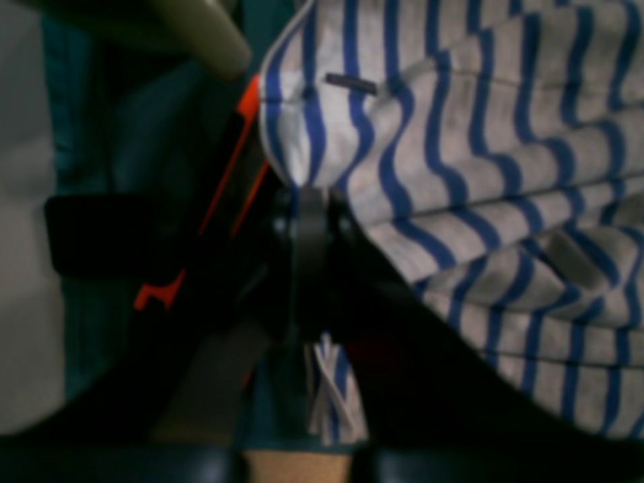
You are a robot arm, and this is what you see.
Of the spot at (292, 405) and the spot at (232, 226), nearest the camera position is the spot at (232, 226).
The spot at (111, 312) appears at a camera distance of 7.9 in.
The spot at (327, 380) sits 7.6 in from the camera.
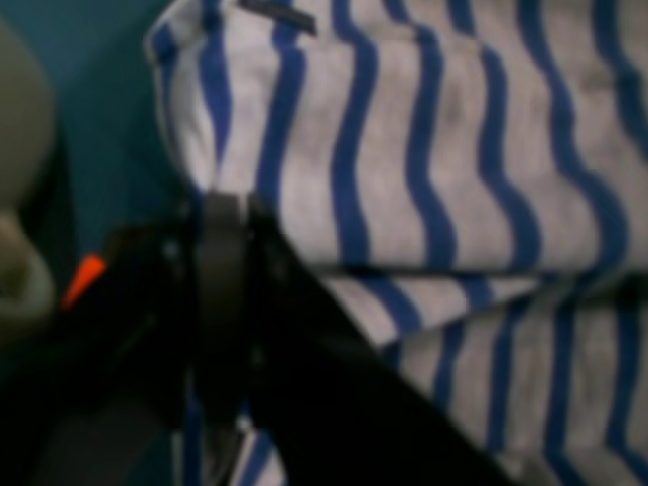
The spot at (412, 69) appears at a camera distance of 6.5 in.
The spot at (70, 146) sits 6.9 in from the camera.
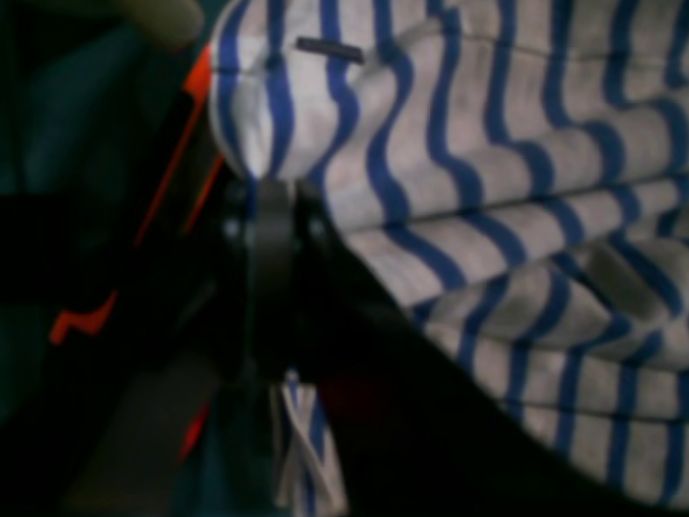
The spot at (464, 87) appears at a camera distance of 6.9 in.
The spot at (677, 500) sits 7.9 in from the camera.
